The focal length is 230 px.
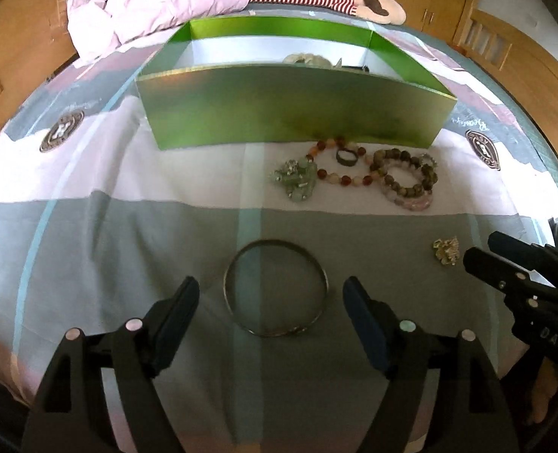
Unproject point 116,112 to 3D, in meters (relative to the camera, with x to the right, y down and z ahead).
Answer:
(-0.188, -0.131, 0.196)

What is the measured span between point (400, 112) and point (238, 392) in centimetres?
23.1

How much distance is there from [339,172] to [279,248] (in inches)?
3.19

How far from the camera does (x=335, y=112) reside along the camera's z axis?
0.162 metres

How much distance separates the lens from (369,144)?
0.195m

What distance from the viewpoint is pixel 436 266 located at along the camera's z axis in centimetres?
14.4

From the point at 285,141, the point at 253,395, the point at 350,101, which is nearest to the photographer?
the point at 253,395

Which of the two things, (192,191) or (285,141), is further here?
(285,141)

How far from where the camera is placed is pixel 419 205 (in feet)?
0.550

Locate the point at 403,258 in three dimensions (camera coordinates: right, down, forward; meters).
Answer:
(0.088, 0.023, 0.146)

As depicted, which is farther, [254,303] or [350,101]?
[350,101]

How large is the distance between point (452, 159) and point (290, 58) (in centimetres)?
21.4

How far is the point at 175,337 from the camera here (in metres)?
0.076

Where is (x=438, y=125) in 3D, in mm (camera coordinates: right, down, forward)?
(159, -97, 173)

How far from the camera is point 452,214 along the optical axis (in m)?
0.169

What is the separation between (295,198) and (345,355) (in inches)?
4.21

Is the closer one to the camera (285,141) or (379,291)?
(379,291)

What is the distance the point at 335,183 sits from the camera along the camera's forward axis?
17.0 cm

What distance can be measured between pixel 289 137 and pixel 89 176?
0.183m

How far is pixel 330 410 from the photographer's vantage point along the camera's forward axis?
0.097 meters

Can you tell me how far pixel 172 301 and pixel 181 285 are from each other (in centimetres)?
1.1

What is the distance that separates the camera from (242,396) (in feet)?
0.323

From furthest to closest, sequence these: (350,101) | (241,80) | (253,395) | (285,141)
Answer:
1. (285,141)
2. (350,101)
3. (241,80)
4. (253,395)
